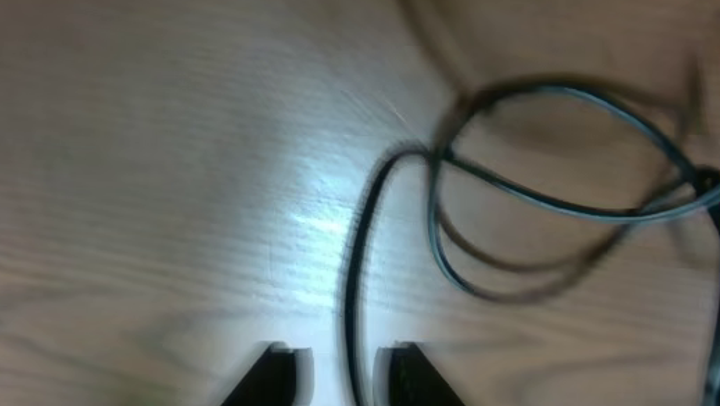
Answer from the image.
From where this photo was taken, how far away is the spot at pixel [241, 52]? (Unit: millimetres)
It's about 164 mm away.
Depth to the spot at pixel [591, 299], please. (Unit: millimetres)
The depth is 227 mm.
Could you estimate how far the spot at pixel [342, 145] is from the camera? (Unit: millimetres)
That's 183 mm.
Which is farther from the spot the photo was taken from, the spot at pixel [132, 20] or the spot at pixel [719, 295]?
I'd go with the spot at pixel [719, 295].
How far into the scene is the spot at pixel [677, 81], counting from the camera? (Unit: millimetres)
About 172 mm.
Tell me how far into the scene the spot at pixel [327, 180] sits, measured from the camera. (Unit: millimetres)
Roughly 191 mm.
